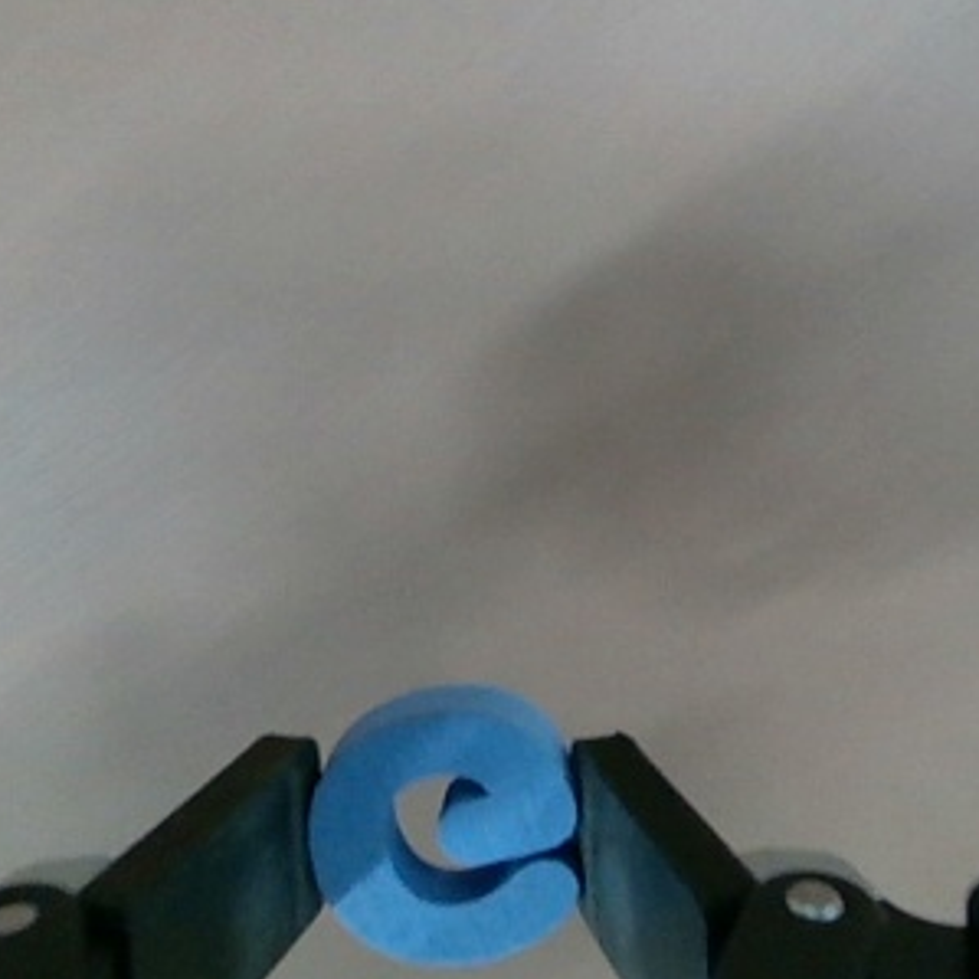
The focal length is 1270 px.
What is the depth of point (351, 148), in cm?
19.6
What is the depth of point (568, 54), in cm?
19.1
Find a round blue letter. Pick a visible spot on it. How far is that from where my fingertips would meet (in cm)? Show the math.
Where the fingertips would meet: at (447, 774), depth ≈ 16.4 cm
Round blue letter: at (446, 826), depth ≈ 14.7 cm
Ahead = object depth - fingertip depth = 14.7 - 16.4 = -1.7 cm
Right of the fingertips ≈ 0.1 cm
Down from the fingertips ≈ 0.0 cm
Total distance = √(ahead² + right² + down²) = √((-1.7)² + 0.1² + 0.0²) = 1.7 cm
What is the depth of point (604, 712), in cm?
20.9
